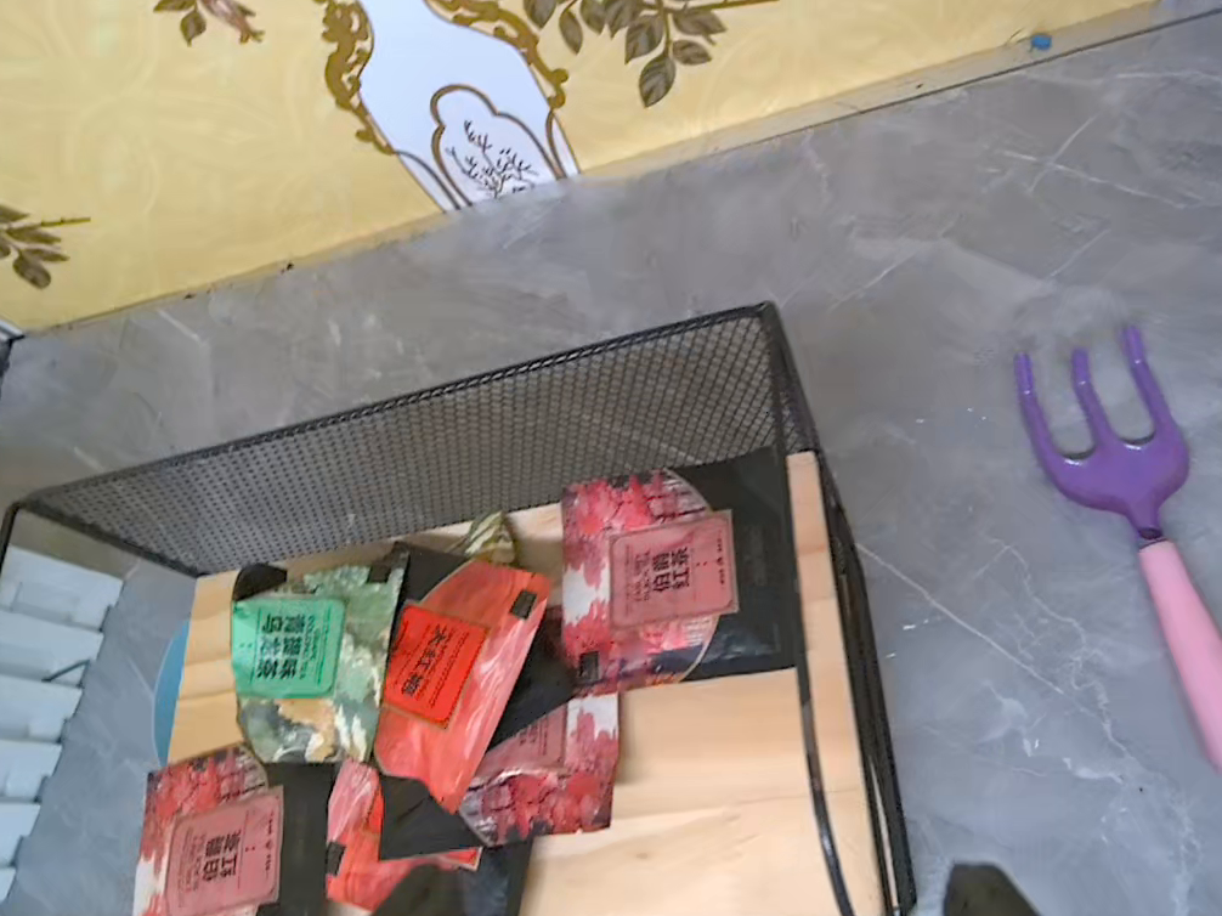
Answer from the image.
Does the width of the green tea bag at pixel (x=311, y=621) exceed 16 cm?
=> no
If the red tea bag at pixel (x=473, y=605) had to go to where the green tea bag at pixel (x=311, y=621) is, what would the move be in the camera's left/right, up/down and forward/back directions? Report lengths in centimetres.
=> left by 6.8 cm, down by 0.8 cm and forward by 1.0 cm
